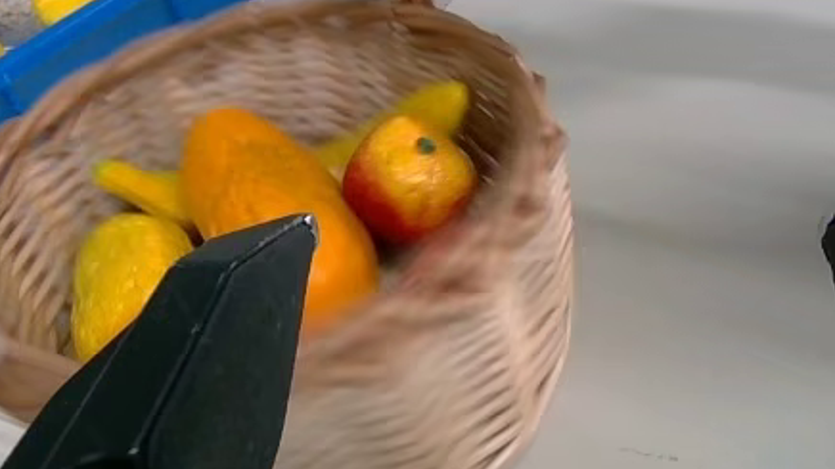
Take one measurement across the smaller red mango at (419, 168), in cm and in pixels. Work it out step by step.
Actual size ≈ 4.4 cm
Endpoints: (359, 215), (453, 143)
Size in the image = sqrt((453 - 359)^2 + (215 - 143)^2) = 118 px
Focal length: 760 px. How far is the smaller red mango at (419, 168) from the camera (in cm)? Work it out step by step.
Distance from the camera = focal length * actual size / size in the image = 760 * 4.4 / 118 = 28.3 cm
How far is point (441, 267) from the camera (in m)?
0.19
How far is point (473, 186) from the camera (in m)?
0.28
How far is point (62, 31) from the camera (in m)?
0.42
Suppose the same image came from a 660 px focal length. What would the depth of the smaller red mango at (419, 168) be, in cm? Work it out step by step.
Distance from the camera = focal length * actual size / size in the image = 660 * 4.4 / 118 = 24.6 cm
